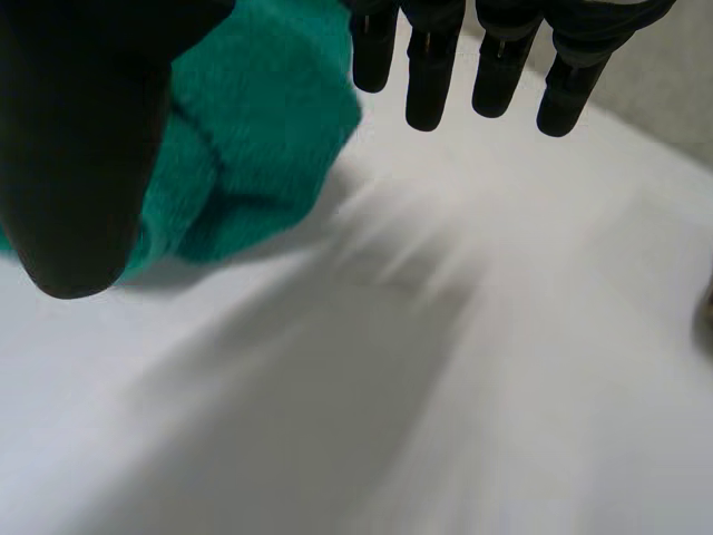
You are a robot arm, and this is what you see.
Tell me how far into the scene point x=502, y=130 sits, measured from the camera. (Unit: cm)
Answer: Roughly 42.4 centimetres from the viewpoint.
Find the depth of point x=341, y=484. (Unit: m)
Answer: Its depth is about 0.179 metres.
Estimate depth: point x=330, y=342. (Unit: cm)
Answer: The camera is 20.8 centimetres from point x=330, y=342.
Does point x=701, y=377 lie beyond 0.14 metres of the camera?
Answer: yes
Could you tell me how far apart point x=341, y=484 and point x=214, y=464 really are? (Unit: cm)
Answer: Roughly 5.1 centimetres.
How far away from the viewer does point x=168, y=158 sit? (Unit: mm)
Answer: 165 millimetres.
